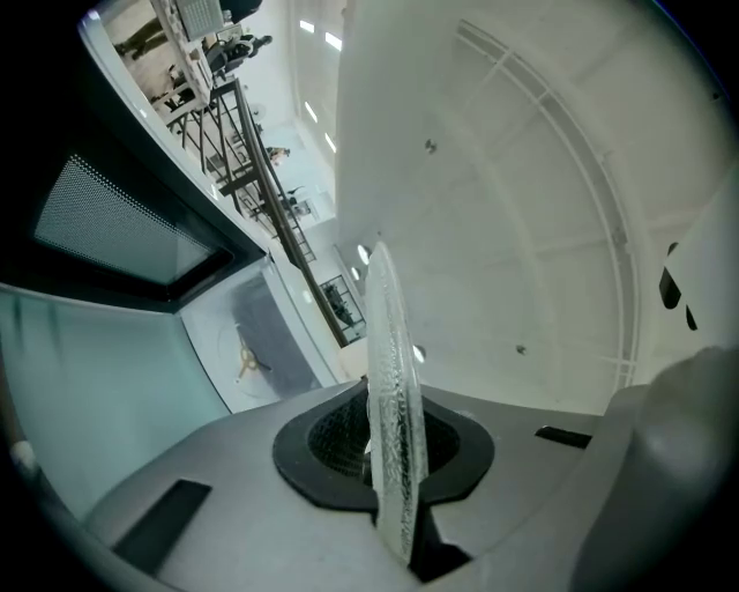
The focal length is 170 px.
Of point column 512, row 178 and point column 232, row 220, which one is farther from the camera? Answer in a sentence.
I think point column 512, row 178.
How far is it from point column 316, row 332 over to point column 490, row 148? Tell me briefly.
Around 277.3 centimeters, point to point.
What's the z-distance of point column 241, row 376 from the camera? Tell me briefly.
Around 31.9 centimeters.
